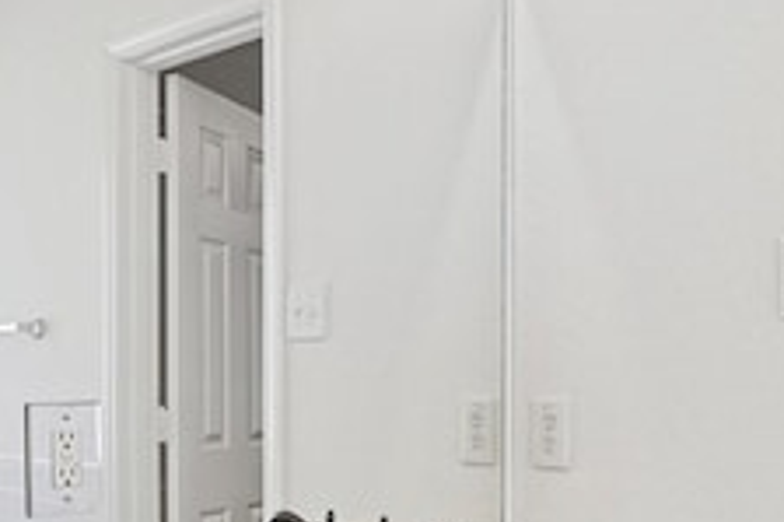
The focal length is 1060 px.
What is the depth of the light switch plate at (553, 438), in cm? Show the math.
Opposite edges: (550, 395), (550, 471)
Real size: about 13.6 cm
Size in the image = 471 - 395 = 76 px
Distance from the camera = focal length * real size / size in the image = 1060 * 13.6 / 76 = 189.7 cm
